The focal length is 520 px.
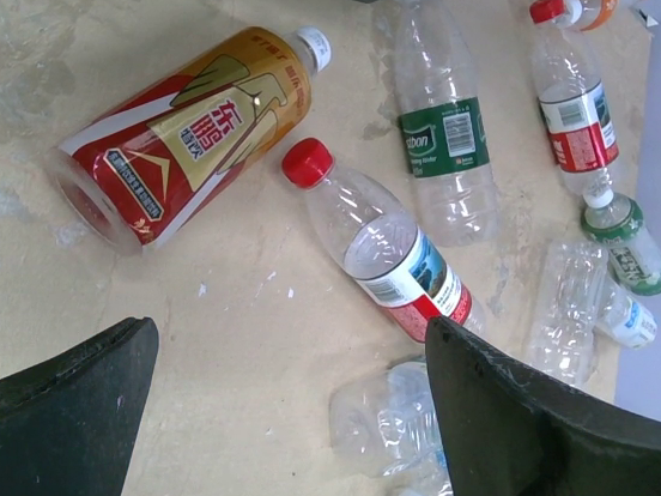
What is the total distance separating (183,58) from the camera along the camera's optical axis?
0.317 metres

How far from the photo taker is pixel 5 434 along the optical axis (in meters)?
0.074

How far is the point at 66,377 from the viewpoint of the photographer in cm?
9.4

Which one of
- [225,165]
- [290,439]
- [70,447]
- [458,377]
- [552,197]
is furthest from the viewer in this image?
[552,197]

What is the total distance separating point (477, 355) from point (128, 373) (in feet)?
0.268

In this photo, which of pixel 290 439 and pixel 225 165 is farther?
pixel 290 439

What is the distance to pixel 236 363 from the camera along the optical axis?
13.87 inches

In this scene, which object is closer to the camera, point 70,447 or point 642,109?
point 70,447

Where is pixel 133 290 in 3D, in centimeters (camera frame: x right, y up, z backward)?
(-11.8, -2.5, -30.4)

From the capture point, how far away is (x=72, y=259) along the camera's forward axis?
0.921 ft

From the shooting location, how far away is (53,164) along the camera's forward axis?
0.241m

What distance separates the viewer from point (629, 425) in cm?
7.3

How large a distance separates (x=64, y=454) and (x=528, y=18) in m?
0.625

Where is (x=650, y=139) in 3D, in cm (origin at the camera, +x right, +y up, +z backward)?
(51.3, 17.4, -83.4)

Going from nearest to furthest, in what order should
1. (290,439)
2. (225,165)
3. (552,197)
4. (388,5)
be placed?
(225,165)
(290,439)
(388,5)
(552,197)

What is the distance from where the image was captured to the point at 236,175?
0.932ft

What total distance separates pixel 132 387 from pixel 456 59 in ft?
1.207

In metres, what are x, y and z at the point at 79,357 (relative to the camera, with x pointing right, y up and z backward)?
(-0.052, -0.023, -0.105)

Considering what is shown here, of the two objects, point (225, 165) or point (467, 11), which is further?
point (467, 11)

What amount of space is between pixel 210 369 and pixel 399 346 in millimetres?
185

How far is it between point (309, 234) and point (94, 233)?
0.512ft

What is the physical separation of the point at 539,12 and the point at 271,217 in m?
0.379

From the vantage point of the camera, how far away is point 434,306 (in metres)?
0.394
